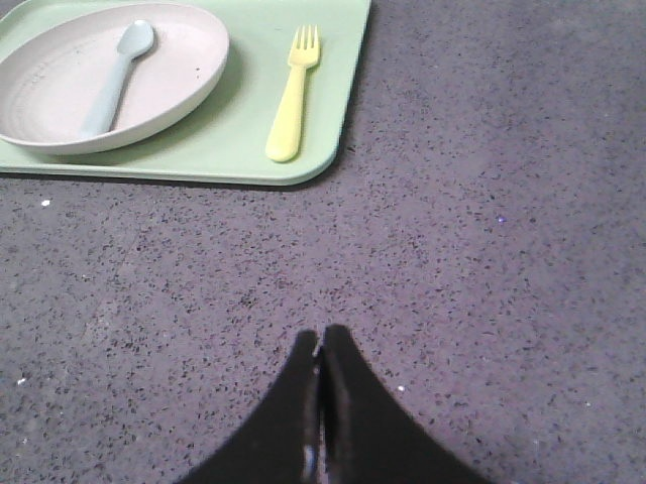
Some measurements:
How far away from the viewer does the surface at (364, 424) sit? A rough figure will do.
About 7 cm.
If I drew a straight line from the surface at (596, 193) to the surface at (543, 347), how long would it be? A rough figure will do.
That's roughly 11 cm.
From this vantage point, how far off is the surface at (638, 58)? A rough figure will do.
Close to 37 cm.
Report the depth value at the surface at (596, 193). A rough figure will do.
It's 29 cm away.
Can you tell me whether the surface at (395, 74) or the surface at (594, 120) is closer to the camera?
Going with the surface at (594, 120).
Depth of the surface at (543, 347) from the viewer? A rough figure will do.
Somewhere near 24 cm.
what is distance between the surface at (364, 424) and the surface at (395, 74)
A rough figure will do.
Best guess: 36 cm.
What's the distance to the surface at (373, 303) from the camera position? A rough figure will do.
Close to 26 cm.
